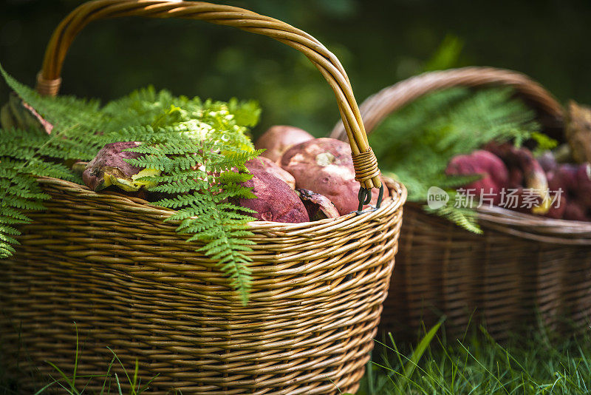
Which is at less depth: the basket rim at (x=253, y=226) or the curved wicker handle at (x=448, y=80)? the basket rim
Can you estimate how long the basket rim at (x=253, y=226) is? 34.9 cm
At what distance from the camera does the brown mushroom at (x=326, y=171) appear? 67.8 cm
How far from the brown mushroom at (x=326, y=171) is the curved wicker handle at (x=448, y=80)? 35.2 cm
